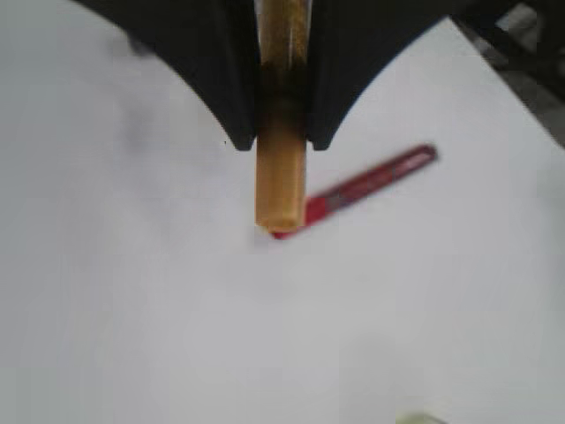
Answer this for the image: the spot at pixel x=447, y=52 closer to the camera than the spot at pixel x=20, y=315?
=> no
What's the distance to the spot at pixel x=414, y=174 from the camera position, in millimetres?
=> 290
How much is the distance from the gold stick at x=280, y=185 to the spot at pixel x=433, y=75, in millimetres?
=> 246
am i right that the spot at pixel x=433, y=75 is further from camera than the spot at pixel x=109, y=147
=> yes
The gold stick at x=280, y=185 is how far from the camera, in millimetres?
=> 104
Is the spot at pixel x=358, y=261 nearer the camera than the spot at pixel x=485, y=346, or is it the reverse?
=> spot at pixel x=358, y=261
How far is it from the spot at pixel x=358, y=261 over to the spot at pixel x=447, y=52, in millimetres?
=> 168
